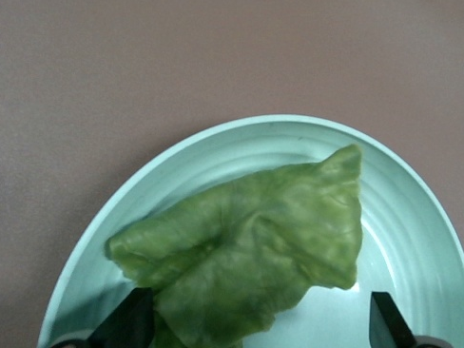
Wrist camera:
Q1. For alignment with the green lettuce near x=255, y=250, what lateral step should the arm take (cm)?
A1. left: 0.2cm

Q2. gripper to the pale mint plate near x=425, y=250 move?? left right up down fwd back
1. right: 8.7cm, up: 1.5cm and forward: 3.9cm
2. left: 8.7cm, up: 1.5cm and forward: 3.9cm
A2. 1

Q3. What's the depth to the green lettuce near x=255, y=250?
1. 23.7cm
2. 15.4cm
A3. 2

